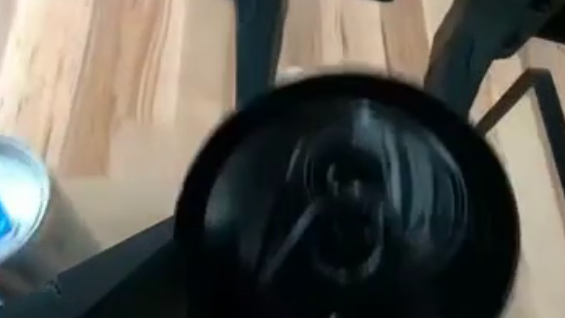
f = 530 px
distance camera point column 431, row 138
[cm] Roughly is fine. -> The camera is separated from point column 431, row 138 by 9 centimeters.
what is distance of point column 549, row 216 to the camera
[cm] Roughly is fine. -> Point column 549, row 216 is at a depth of 41 centimeters.
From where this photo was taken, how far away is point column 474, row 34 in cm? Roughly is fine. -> From the lens, point column 474, row 34 is about 15 centimeters away.
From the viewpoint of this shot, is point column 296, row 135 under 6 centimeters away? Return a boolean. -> false
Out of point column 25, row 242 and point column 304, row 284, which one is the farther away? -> Depth comparison of point column 25, row 242 and point column 304, row 284: the farther is point column 25, row 242.
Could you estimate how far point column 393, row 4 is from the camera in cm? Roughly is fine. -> Point column 393, row 4 is at a depth of 48 centimeters.
